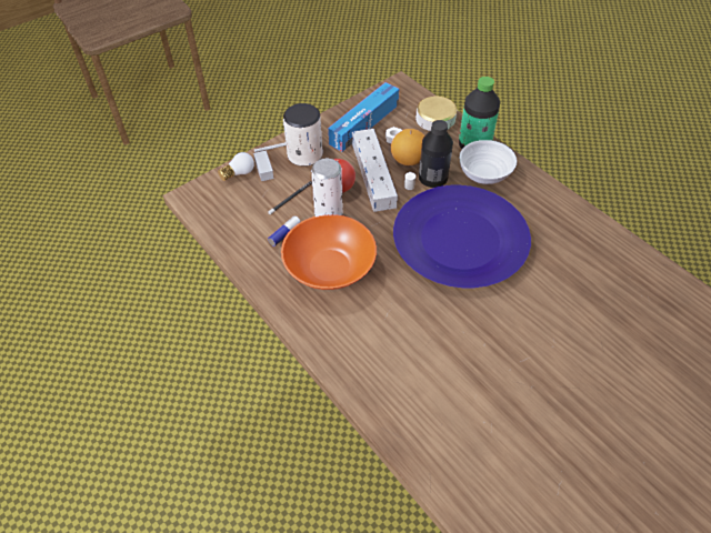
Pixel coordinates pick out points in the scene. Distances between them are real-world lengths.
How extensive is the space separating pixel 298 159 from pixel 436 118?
30.6cm

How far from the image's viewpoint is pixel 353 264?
1.204 m

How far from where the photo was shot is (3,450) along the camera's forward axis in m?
1.898

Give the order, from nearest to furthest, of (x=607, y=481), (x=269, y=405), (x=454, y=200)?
(x=607, y=481) < (x=454, y=200) < (x=269, y=405)

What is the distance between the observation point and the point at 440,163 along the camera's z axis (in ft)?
4.195

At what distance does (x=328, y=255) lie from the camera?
1.219 metres

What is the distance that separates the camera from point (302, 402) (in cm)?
199.5

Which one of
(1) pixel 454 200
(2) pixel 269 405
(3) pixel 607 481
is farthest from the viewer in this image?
(2) pixel 269 405

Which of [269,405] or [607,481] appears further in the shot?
[269,405]

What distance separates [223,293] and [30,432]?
2.404ft

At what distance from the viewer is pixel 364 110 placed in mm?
1407

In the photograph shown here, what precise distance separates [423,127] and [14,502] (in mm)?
1511

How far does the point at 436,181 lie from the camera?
4.316 feet

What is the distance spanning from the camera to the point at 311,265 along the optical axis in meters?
1.205

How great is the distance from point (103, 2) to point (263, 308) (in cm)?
196.4

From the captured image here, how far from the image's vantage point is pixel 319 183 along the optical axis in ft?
3.862

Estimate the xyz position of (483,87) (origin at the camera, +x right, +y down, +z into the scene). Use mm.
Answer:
(245, -343, 1279)

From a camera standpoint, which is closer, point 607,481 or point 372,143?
point 607,481

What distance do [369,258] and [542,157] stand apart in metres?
1.681

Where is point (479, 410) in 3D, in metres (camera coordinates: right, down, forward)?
(0.191, 0.223, 1.034)

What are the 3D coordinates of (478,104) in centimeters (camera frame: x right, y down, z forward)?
(23.8, -31.4, 129.9)

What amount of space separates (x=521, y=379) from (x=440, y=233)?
0.320 metres
